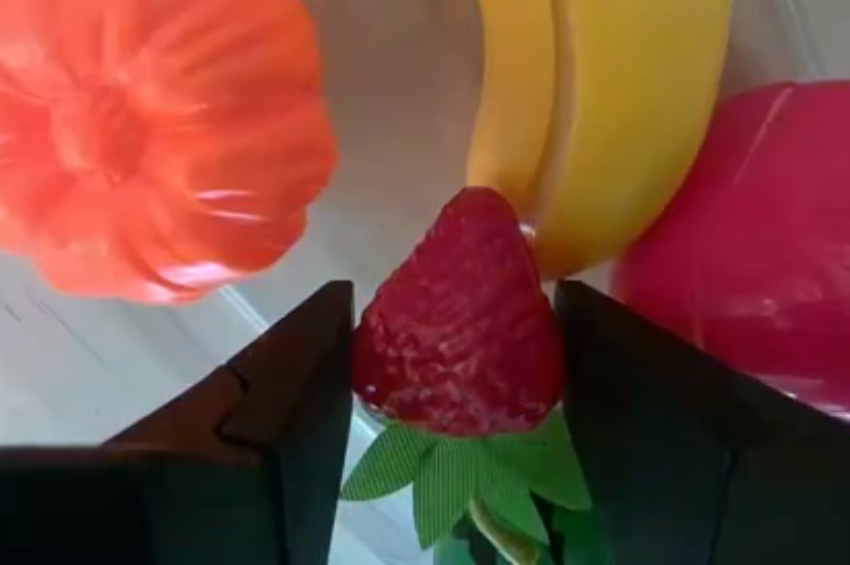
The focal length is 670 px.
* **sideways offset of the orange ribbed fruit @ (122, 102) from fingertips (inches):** left by 1.7
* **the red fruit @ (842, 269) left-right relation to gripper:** right
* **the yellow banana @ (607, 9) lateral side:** right
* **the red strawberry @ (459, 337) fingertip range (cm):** 2.7
